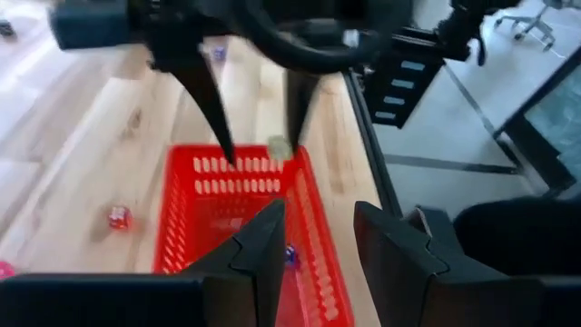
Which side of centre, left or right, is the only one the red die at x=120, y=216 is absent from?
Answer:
right
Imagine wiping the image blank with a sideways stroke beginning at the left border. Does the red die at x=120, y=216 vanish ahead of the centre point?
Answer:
yes
